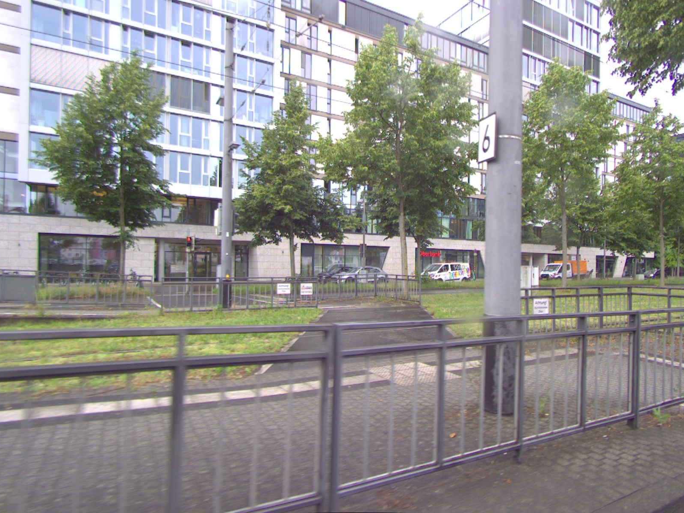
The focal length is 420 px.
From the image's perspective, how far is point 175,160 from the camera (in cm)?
3440

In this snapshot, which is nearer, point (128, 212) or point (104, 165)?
point (104, 165)

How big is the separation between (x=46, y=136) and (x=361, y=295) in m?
16.0

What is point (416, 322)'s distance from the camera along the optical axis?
370 inches

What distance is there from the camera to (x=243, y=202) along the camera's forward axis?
2631 cm

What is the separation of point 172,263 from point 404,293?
27.7 meters

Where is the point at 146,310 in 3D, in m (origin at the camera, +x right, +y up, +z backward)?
(-4.79, -1.28, -10.54)

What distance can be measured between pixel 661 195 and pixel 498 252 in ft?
96.6

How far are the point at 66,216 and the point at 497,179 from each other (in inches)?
1441

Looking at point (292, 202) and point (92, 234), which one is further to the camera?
point (92, 234)

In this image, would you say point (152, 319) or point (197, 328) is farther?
point (152, 319)

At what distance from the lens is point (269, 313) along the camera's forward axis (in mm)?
10356

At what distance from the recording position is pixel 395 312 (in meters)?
11.0

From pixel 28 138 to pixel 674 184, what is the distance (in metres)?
42.9

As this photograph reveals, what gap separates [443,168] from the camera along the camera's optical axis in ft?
57.0

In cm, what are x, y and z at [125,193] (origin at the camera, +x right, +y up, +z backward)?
(-1173, 330, -2341)

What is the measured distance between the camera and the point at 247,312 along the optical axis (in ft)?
35.7

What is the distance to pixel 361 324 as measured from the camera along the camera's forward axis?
9059 millimetres

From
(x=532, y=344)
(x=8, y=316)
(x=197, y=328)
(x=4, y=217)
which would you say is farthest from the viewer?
(x=4, y=217)

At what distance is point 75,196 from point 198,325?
18.0m

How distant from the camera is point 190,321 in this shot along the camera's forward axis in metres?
9.10

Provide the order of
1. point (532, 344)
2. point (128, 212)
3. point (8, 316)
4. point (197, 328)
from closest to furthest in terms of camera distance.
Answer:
point (532, 344) → point (197, 328) → point (8, 316) → point (128, 212)

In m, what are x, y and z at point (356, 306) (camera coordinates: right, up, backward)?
(0.44, -1.42, -12.52)
